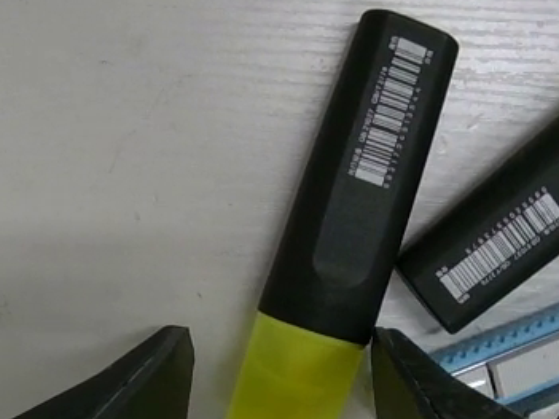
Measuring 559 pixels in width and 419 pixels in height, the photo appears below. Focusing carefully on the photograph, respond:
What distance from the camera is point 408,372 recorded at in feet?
0.35

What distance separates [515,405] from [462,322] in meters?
0.03

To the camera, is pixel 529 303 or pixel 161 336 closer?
pixel 161 336

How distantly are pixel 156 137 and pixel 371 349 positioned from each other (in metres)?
0.07

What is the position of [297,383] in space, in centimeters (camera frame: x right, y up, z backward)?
(0.4, -4.0, -13.9)

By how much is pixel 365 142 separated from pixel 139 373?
0.07 m

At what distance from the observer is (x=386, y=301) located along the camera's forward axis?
15.3 centimetres

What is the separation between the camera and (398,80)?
14.0cm

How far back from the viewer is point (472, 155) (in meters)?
0.15

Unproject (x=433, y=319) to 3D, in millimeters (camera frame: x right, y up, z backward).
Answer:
(39, -28, -154)

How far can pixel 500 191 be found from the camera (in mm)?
143

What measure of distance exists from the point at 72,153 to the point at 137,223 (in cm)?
2.2

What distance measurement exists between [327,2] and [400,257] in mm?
62

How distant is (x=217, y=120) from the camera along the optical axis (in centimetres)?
14.9

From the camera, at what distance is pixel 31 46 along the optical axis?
0.15 m

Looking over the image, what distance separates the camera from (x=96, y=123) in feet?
0.48

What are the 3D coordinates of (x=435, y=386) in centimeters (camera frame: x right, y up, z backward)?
(2.5, -2.9, -9.9)

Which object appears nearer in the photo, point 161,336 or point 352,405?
point 161,336

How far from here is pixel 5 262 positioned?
147mm
